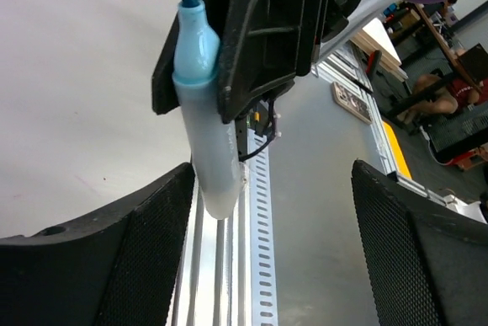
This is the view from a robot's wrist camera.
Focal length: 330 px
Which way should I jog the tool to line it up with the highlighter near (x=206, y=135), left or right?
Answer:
left
